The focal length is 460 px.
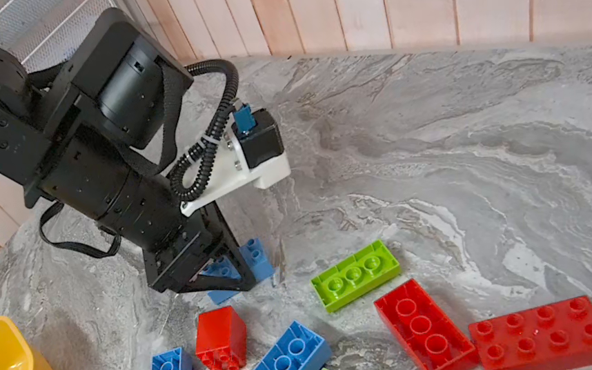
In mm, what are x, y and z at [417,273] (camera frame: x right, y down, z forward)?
(88, 66, 380)

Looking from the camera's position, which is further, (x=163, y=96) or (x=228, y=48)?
(x=228, y=48)

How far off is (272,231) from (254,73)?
309mm

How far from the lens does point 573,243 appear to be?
35.7 cm

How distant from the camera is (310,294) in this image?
1.313 feet

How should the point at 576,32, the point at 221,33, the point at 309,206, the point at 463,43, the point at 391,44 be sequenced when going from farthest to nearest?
the point at 221,33 > the point at 391,44 > the point at 463,43 > the point at 576,32 > the point at 309,206

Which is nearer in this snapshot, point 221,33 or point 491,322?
point 491,322

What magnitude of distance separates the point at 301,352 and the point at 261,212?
18.2 centimetres

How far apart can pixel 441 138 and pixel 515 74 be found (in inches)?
3.35

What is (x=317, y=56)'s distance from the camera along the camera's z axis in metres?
0.663

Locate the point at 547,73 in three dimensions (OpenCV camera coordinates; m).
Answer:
(0.206, -0.083, 0.478)

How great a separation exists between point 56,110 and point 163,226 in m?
0.111

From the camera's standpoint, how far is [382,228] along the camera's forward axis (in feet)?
1.384

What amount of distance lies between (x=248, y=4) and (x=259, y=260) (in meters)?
0.441

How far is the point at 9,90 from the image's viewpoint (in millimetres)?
252

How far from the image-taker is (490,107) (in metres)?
0.476

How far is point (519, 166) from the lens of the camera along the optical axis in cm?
41.8

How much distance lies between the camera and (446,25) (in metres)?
0.589

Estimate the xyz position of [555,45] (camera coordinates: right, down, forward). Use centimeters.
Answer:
(21.9, -10.8, 49.8)

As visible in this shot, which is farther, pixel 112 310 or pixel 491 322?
pixel 112 310

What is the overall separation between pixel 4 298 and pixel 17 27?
390 mm

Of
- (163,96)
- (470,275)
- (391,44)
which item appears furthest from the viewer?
(391,44)

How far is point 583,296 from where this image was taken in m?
0.309
